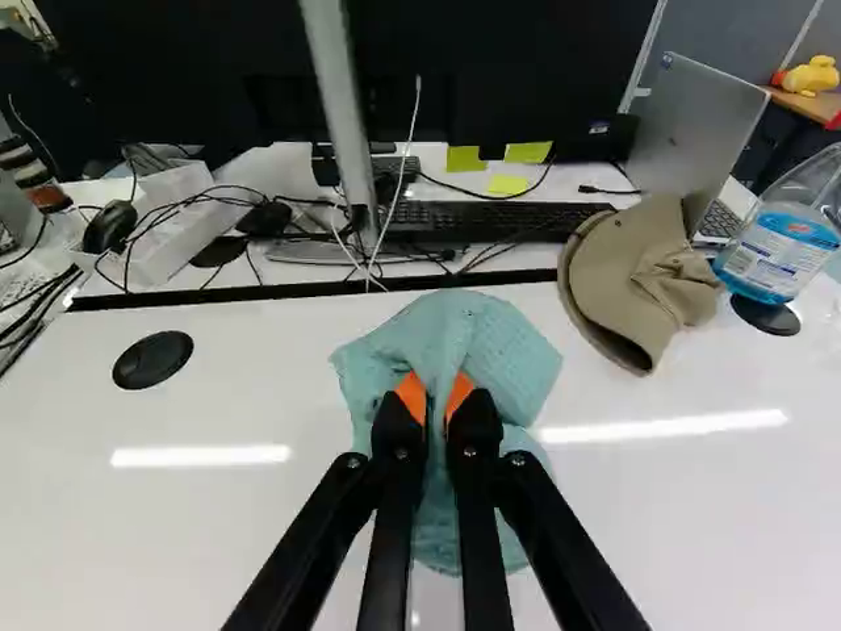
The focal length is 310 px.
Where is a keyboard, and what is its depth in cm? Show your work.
Location: (434, 222)
Endpoints: (392, 220), (582, 220)
Size in pixels = 582 − 392 = 190 px
Physical size ≈ 32.7 cm
Depth = focal length × physical size ÷ size in pixels = 310 × 32.7 ÷ 190 = 53.4 cm
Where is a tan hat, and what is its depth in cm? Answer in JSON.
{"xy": [635, 283], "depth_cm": 43.7}
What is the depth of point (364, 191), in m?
0.442
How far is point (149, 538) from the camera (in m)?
0.256
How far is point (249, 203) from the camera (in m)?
0.553
